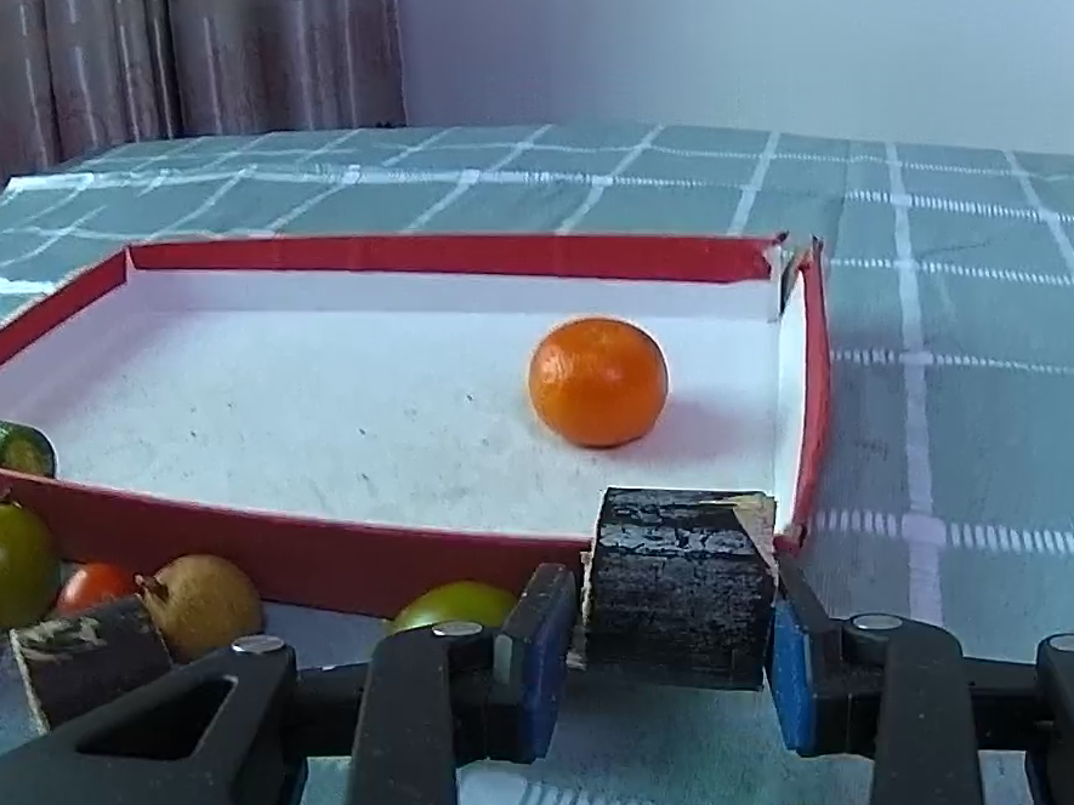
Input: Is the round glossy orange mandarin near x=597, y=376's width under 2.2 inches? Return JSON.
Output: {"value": true}
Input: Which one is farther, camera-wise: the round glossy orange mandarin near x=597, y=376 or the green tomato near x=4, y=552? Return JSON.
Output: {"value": "round glossy orange mandarin"}
